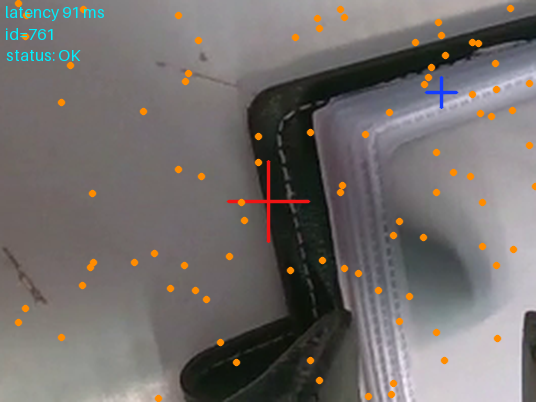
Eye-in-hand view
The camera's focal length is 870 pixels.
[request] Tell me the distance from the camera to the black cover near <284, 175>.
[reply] about 140 millimeters
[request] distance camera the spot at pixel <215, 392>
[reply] about 150 millimeters
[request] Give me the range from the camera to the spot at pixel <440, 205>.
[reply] about 142 millimeters
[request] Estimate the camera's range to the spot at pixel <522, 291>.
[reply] about 155 millimeters
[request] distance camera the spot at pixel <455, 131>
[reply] about 138 millimeters
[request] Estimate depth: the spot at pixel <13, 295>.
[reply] about 135 millimeters
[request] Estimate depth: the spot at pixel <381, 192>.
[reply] about 136 millimeters
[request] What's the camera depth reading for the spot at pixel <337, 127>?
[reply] about 134 millimeters
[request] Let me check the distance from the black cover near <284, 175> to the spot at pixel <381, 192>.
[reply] about 16 millimeters
